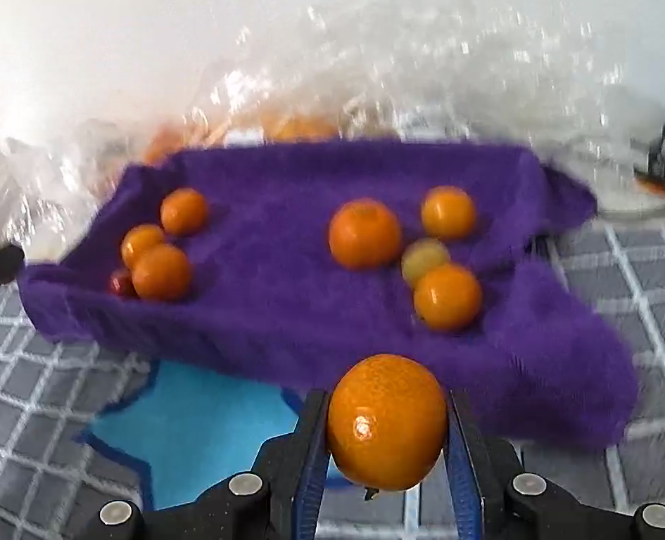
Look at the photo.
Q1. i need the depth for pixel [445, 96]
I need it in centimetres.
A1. About 35.3cm.

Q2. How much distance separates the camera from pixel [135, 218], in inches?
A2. About 13.9in.

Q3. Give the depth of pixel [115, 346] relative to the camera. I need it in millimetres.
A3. About 252mm.

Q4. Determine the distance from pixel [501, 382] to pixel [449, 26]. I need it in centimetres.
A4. About 35.8cm.

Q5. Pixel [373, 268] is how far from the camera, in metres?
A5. About 0.252m.

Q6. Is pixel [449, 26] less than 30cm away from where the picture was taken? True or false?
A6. False.

